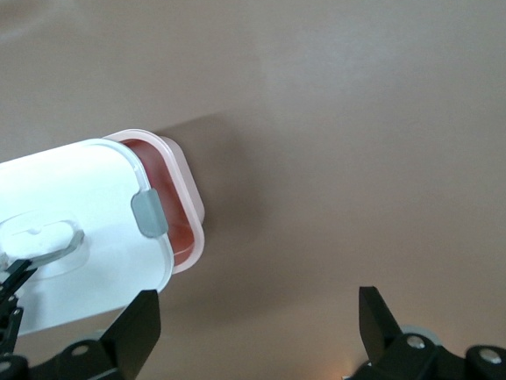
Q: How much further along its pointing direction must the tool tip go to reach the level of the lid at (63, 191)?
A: 0.311 m
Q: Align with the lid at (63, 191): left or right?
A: Left
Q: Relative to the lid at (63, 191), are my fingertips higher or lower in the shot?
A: Lower
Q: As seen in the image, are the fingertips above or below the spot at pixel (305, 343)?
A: Above
